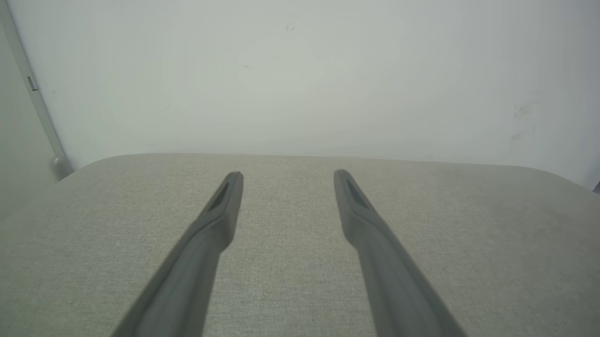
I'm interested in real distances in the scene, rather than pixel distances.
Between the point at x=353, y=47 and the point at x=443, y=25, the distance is 23.4 cm.
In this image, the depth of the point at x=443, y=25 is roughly 56.6 cm.
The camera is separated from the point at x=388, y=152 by 71.5 cm.
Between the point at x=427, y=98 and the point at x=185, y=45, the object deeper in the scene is the point at x=427, y=98.
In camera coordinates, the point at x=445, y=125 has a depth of 68.9 cm.
